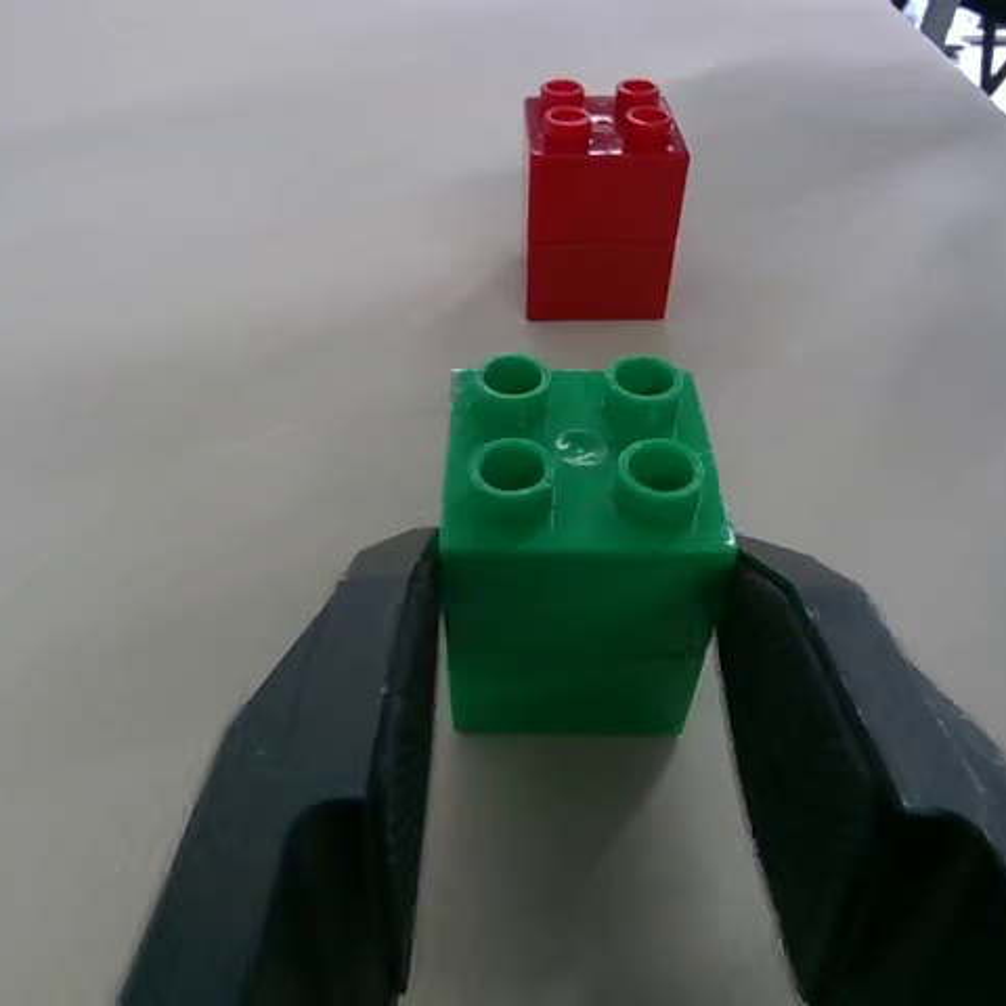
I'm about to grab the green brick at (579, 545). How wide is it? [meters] 0.031
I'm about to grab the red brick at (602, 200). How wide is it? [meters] 0.031
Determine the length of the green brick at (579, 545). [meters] 0.048
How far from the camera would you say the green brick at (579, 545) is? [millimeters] 87
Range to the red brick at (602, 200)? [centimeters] 16.7
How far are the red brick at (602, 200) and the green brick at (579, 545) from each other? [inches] 4.1
